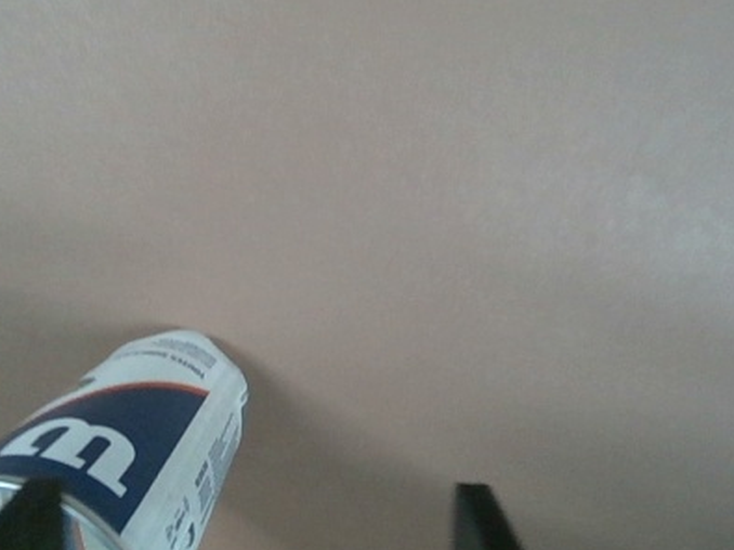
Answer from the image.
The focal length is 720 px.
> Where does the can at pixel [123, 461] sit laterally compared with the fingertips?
4.0cm left
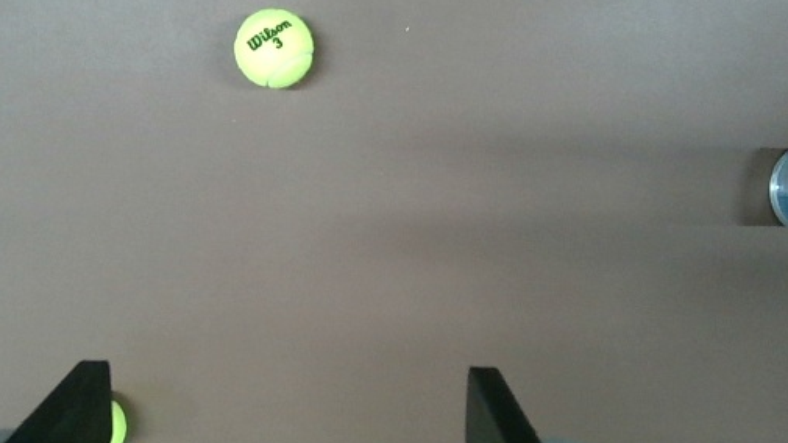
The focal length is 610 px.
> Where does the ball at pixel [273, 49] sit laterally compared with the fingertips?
3.6cm left
